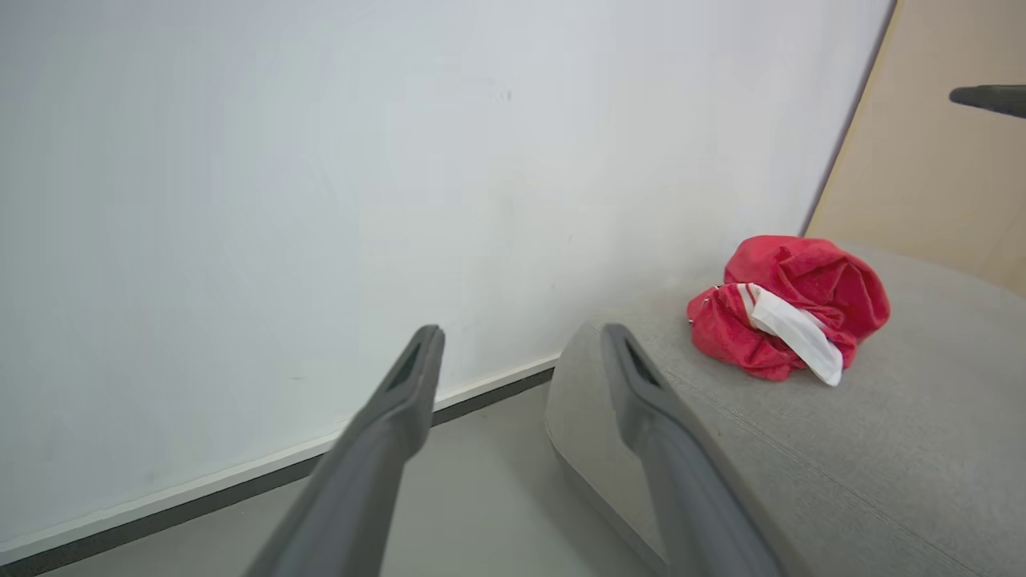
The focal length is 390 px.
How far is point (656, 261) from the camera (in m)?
0.94
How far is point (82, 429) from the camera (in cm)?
43.7
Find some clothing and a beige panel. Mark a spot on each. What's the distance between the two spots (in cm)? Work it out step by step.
Clothing: at (801, 304), depth ≈ 42.8 cm
Beige panel: at (946, 184), depth ≈ 92.8 cm
Offset in the image plane ≈ 83.6 cm
Depth offset = 92.8 - 42.8 = 50.0 cm
Distance = √(offset in the image plane² + depth offset²) = √(83.6² + 50.0²) = 97.4 cm
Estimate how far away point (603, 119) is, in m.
0.68
